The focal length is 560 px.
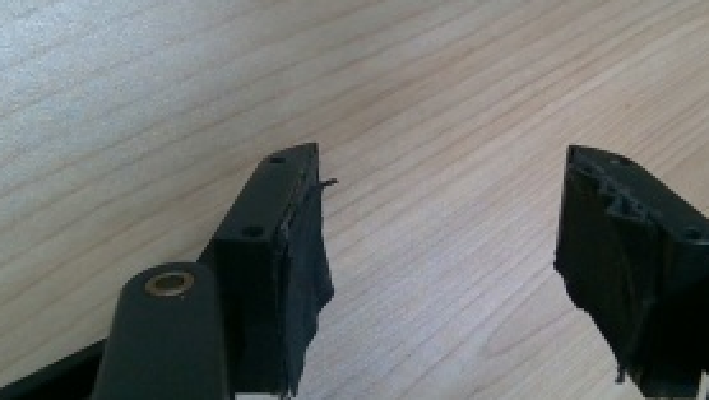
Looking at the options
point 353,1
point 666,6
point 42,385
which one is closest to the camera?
point 42,385

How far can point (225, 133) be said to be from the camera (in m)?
0.126

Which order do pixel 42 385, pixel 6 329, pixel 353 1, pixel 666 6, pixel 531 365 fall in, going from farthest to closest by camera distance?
1. pixel 666 6
2. pixel 531 365
3. pixel 353 1
4. pixel 6 329
5. pixel 42 385

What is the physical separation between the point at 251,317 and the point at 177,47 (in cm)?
6.9

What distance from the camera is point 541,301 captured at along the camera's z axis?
16.7 cm

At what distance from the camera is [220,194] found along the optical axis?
0.414 ft

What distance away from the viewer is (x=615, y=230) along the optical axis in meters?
0.083

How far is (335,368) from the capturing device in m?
0.139

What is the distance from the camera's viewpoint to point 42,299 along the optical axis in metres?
0.113

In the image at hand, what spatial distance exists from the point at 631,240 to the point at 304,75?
0.274 ft

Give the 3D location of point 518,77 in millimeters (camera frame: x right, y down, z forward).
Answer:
(49, -36, 161)

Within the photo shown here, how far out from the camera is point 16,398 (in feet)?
0.219

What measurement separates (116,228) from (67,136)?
21 mm

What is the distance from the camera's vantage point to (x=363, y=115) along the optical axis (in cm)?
14.0

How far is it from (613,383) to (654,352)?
0.118 metres

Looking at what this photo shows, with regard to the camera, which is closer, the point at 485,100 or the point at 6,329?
the point at 6,329

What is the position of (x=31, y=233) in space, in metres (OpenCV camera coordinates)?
(-0.063, 0.006, 0.112)

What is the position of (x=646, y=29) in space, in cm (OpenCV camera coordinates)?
(10.1, -5.9, 18.3)

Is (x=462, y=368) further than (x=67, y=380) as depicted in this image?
Yes

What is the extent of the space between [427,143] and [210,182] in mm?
58

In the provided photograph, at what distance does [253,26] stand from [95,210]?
5.3cm

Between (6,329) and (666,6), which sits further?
(666,6)

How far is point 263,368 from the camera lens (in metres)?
0.082
